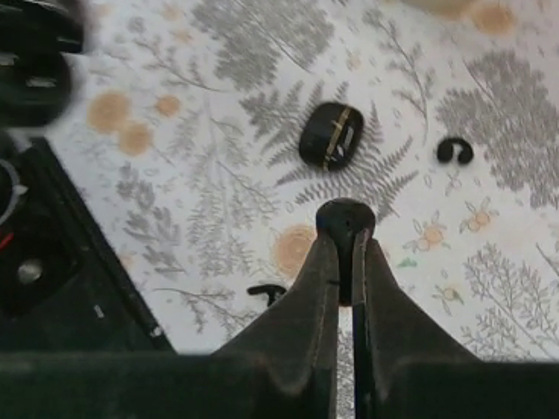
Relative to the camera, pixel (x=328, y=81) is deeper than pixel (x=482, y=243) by 7.0 cm.
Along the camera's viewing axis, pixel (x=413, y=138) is 44.2 cm out.
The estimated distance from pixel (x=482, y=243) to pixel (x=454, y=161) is 6.4 cm.
